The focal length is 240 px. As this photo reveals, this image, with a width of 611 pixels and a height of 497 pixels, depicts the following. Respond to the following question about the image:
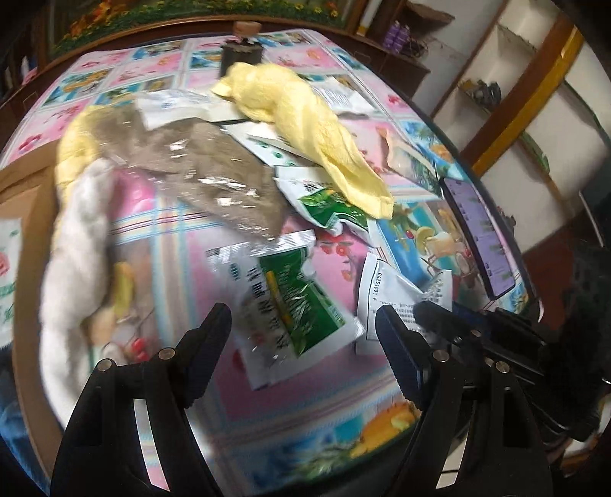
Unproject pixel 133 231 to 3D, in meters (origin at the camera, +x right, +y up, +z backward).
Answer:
(-0.117, 0.013, -0.133)

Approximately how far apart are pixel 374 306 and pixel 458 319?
0.194 feet

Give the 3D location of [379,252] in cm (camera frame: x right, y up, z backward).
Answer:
(6.0, -0.1, -17.8)

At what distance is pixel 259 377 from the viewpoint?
116 mm

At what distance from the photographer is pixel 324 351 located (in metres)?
0.12

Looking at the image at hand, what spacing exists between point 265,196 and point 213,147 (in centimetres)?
6.2

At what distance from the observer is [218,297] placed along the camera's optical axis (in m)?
0.13

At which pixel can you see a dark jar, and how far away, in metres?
(240, 53), 0.209 metres

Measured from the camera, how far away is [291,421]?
108 mm

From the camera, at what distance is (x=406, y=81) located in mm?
1162

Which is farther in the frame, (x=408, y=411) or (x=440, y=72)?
(x=440, y=72)

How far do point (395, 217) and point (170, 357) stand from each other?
199 mm

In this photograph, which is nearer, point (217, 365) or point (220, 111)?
point (217, 365)

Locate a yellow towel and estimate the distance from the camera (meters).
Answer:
(325, 129), 0.154 meters

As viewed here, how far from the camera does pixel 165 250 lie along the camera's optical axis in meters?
0.14

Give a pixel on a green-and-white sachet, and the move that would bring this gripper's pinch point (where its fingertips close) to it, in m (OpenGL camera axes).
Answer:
(294, 301), offset (-0.005, 0.006, -0.002)

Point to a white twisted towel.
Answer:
[76, 249]

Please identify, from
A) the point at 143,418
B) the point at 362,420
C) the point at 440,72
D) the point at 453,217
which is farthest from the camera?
the point at 440,72

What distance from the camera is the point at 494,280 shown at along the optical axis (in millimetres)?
198

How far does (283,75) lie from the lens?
151 millimetres

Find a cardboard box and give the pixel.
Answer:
(27, 199)

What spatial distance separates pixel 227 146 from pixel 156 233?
0.08 metres
